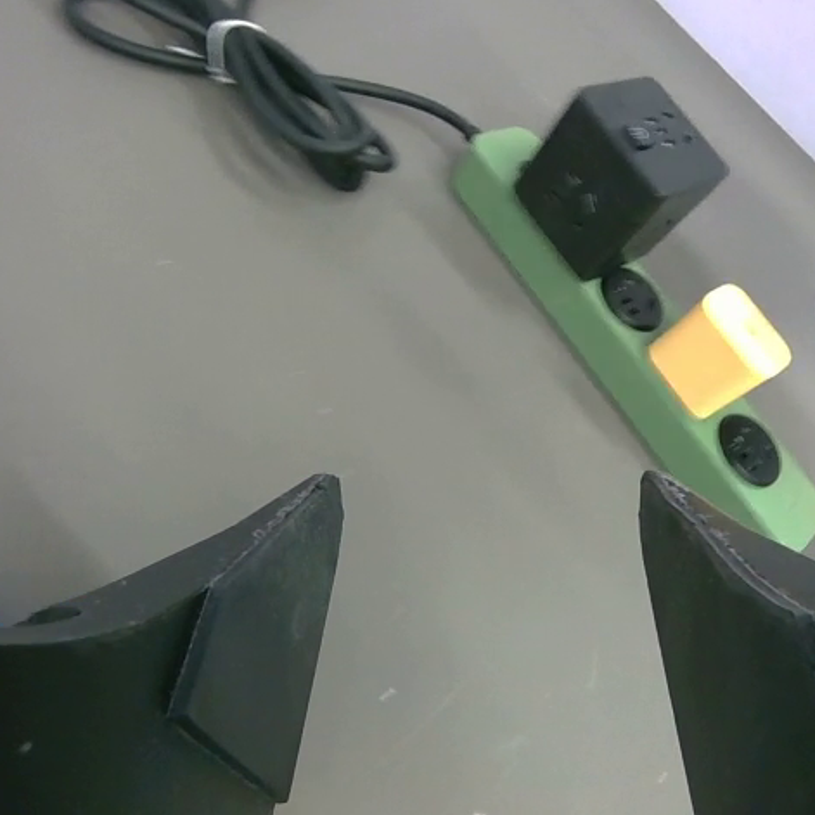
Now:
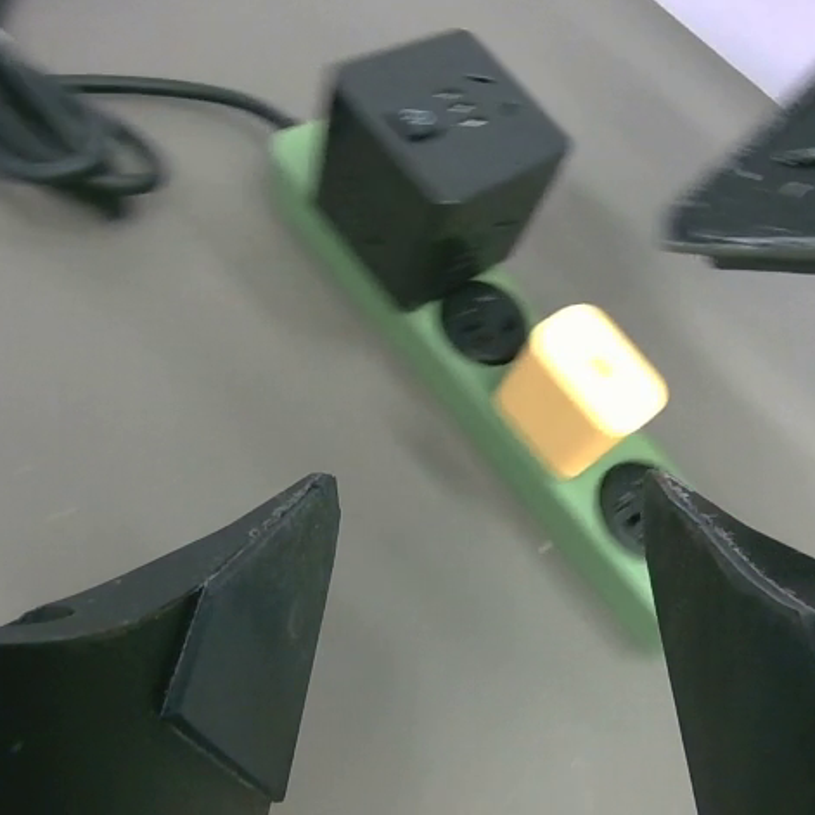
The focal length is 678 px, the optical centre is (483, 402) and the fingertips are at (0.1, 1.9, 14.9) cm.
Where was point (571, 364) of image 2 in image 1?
[730, 324]
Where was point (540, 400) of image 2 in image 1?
[689, 355]
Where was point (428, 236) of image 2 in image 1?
[627, 222]
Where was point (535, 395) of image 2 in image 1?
[688, 350]
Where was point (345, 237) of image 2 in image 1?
[535, 222]
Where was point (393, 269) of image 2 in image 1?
[580, 247]
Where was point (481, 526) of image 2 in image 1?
[613, 453]
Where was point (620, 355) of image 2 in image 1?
[760, 323]
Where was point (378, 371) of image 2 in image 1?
[540, 330]
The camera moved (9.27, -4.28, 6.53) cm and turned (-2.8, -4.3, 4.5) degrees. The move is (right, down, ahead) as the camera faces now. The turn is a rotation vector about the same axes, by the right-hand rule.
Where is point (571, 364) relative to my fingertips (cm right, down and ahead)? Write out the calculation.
Match in image 1: (730, 324)
Lens distortion: small
Corrected for the turn = (730, 324) rotated by (2.8, 4.3, -4.5) degrees = (783, 265)
Disparity in x = 783 − 571 = 212 px
Pixels from centre = 783 − 483 = 300 px
Depth = (focal length × move right − pixels from centre × move ahead) / disparity = (678 × 9.27 − 300 × 6.53) / 212 = (6285.06 − 1959) / 212 = 4326.06 / 212 = 20.4 cm
Right of the camera = (x − centre x) × depth / focal length = (571 − 483) × 20.4 / 678 = 2.6 cm
Down from the camera = (y − centre y) × depth / focal length = (364 − 402) × 20.4 / 678 = -1.1 cm
From the fingertips = (right, down, depth) − fingertips = (2.6, -1.1, 20.4) − (0.1, 1.9, 14.9) = (2.5, -3.0, 5.5) cm
Between the fingers? no
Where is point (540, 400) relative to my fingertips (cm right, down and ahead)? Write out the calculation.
Match in image 1: (689, 355)
Lens distortion: small
Corrected for the turn = (689, 355) rotated by (2.8, 4.3, -4.5) degrees = (741, 301)
Disparity in x = 741 − 540 = 201 px
Pixels from centre = 741 − 483 = 258 px
Depth = (focal length × move right − pixels from centre × move ahead) / disparity = (678 × 9.27 − 258 × 6.53) / 201 = (6285.06 − 1684.74) / 201 = 4600.32 / 201 = 22.9 cm
Right of the camera = (x − centre x) × depth / focal length = (540 − 483) × 22.9 / 678 = 1.9 cm
Down from the camera = (y − centre y) × depth / focal length = (400 − 402) × 22.9 / 678 = -0.1 cm
From the fingertips = (right, down, depth) − fingertips = (1.9, -0.1, 22.9) − (0.1, 1.9, 14.9) = (1.8, -2.0, 8.0) cm
Between the fingers? no
